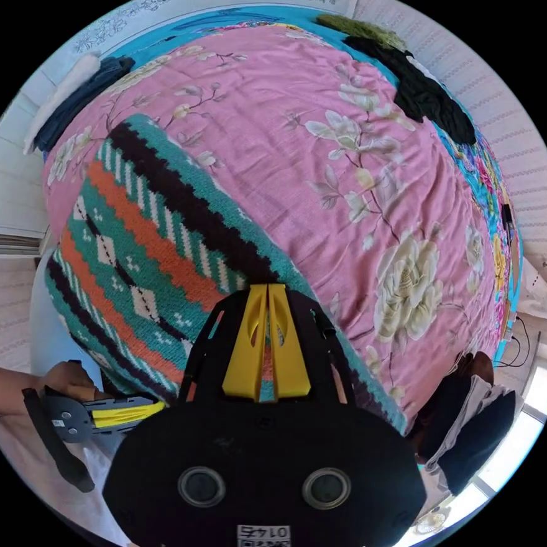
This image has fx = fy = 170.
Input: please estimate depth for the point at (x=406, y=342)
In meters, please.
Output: 0.216 m
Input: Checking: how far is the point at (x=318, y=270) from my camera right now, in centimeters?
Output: 20.3 cm
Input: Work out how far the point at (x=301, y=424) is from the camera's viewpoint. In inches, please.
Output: 1.6 in
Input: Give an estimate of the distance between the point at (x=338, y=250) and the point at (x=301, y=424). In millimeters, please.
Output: 197 mm
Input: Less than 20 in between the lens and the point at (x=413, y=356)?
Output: yes
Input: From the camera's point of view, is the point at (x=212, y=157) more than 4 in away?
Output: yes
